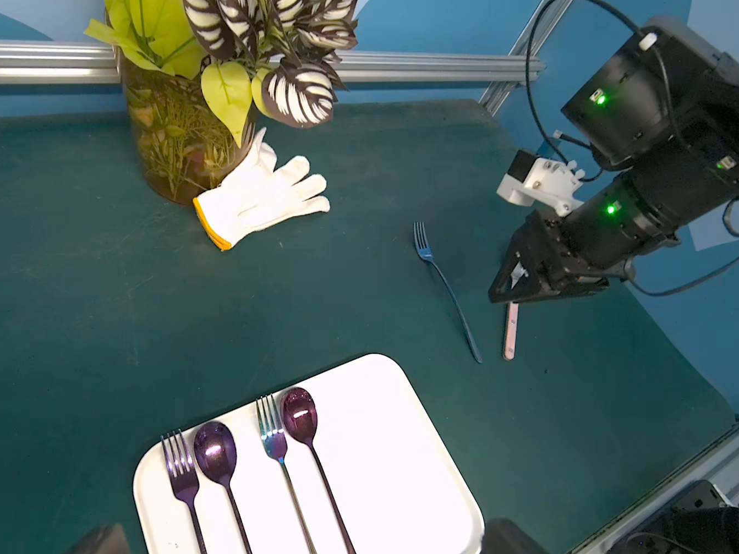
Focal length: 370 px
(1) How far away from the viewer does point (614, 314) sit? Give it in centimeters. Use a full sentence.
Solution: The image puts point (614, 314) at a depth of 66.3 cm.
(2) From point (219, 451), how far is point (253, 316)? Give it in centimeters. Use a full sentence.
Solution: The 3D distance between point (219, 451) and point (253, 316) comes to 14.4 cm.
(3) From where the camera sits, does point (253, 316) lie nearer than point (219, 451)? (Y/N)
Solution: N
